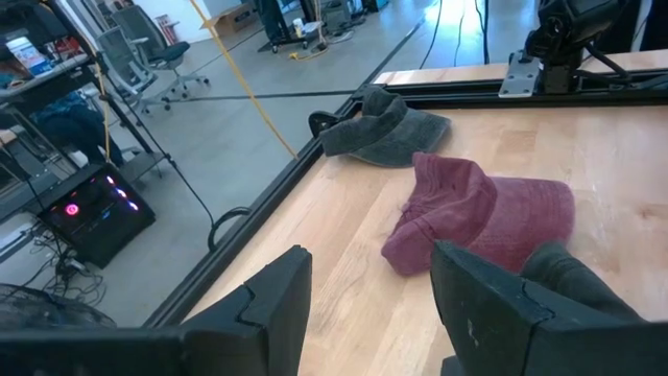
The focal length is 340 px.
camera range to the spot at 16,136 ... 196.6 cm
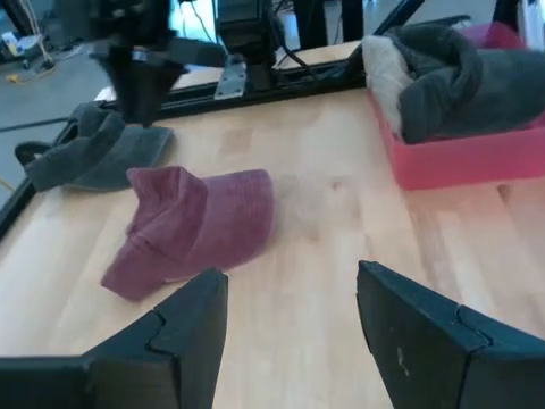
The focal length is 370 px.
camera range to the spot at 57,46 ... 418.5 cm
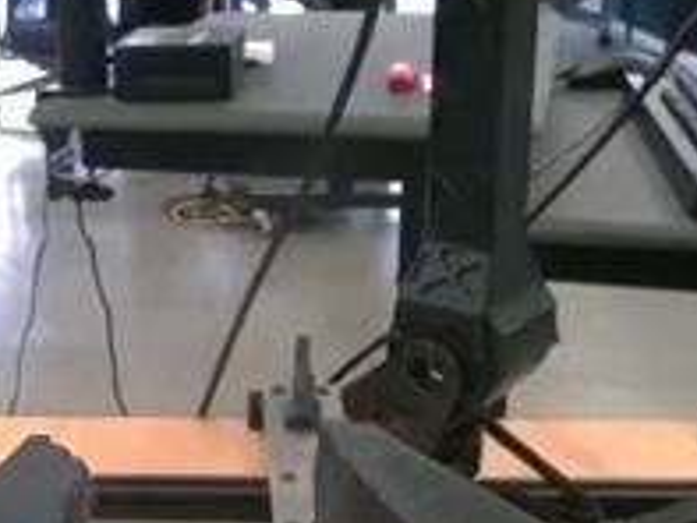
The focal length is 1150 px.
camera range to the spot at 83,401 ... 258.6 cm
